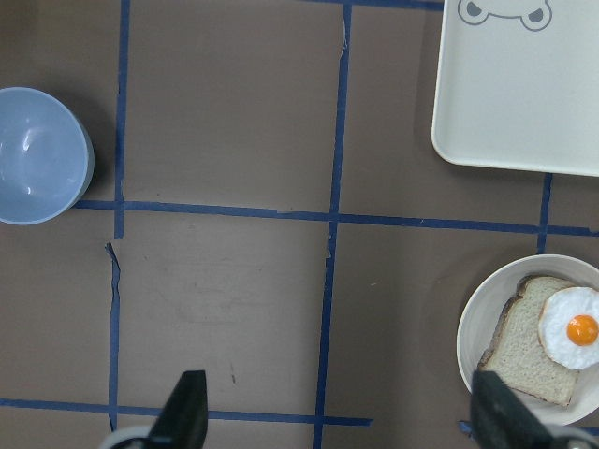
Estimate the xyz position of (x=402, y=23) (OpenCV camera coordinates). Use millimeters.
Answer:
(110, -222, 475)

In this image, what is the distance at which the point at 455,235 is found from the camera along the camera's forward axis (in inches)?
19.47

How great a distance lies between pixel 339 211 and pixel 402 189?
7.6 centimetres

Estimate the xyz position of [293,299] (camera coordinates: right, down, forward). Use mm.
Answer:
(-10, 84, 497)

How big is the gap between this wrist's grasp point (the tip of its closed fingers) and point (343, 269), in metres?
0.34

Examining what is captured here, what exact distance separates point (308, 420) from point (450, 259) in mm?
250

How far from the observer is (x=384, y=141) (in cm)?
48.5

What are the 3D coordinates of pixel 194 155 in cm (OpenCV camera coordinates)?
(-12.0, -7.8, 48.2)

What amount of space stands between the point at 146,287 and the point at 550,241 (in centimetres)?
46.5

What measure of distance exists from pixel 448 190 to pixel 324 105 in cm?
16.9

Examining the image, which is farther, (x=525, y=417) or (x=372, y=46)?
(x=372, y=46)

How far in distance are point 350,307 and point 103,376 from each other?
296 millimetres

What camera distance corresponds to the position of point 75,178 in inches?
18.56

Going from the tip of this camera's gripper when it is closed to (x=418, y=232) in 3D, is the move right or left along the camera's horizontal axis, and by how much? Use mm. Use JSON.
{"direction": "right", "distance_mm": 120}

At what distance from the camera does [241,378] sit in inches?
19.81

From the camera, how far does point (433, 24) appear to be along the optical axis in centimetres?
47.5

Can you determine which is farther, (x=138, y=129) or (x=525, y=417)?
(x=138, y=129)

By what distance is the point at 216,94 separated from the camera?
47.7 centimetres

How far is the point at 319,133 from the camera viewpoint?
48.3 cm

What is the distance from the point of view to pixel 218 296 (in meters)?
0.49

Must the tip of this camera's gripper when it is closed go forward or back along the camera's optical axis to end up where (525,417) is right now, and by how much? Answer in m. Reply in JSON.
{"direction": "back", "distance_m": 0.045}

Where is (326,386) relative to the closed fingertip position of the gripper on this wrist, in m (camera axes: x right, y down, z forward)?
(0.016, 0.130, 0.346)

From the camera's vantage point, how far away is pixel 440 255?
0.50 m

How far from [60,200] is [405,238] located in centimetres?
37.9

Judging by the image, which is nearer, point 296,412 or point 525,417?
point 525,417
